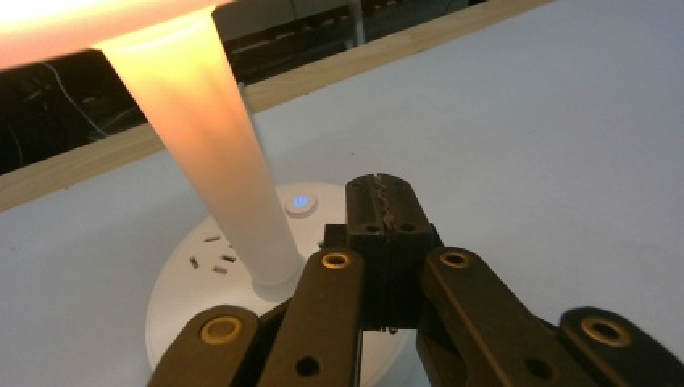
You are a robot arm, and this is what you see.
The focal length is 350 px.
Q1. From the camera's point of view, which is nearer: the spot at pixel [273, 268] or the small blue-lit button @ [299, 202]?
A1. spot at pixel [273, 268]

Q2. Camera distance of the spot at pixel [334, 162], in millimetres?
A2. 239

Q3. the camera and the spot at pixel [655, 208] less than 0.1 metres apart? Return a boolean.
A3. False

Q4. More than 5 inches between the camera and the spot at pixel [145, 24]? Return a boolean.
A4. False

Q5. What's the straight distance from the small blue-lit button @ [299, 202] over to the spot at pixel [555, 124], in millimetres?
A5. 186

